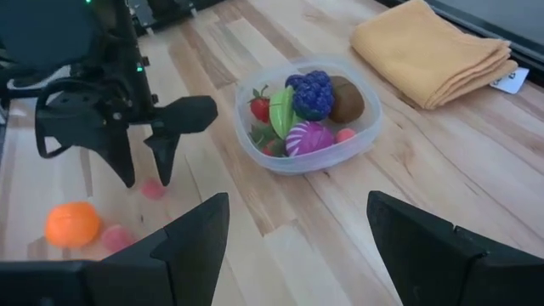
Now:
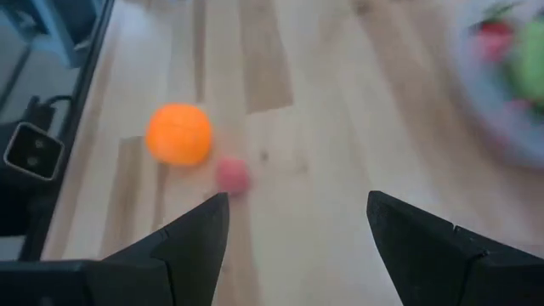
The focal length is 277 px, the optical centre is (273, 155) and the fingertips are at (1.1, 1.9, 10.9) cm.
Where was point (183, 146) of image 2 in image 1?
[74, 230]
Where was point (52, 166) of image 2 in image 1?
out of view
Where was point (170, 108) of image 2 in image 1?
[60, 207]
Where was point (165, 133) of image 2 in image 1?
[58, 225]
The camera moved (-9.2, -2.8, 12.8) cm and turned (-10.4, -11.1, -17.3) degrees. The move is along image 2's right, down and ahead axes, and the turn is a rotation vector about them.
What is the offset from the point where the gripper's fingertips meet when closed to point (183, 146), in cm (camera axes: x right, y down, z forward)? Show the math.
In image 1: (74, 230)
Lens distortion: small
Without the rotation = (74, 230) rotated by (10.4, 11.1, 17.3) degrees = (143, 126)
Disparity in x = 143 - 183 = -40 px
Pixels from centre = 143 - 273 = -130 px
Depth = (focal length * move right - pixels from centre * move ahead) / disparity = (277 * (-9.2) - (-130) * 12.8) / (-40) = (-2548.4 - (-1664)) / (-40) = -884.4 / (-40) = 22.1 cm
Right of the camera = (x - centre x) * depth / focal length = (183 - 273) * 22.1 / 277 = -7.2 cm
Down from the camera = (y - centre y) * depth / focal length = (146 - 155) * 22.1 / 277 = -0.7 cm
Offset = (right, down, depth) - fingertips = (-7.2, -0.7, 22.1) - (1.1, 1.9, 10.9) = (-8.3, -2.6, 11.2) cm
Would closing now pinch that exact spot? no
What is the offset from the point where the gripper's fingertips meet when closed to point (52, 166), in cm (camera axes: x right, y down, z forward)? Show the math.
In image 1: out of view, so can't triangulate
Depth ~ 25.0 cm
Right of the camera ~ -20.2 cm
Down from the camera ~ 1.0 cm
Offset = (right, down, depth) - fingertips = (-20.2, 1.0, 25.0) - (1.1, 1.9, 10.9) = (-21.3, -0.9, 14.1) cm
Would closing now pinch that exact spot? no
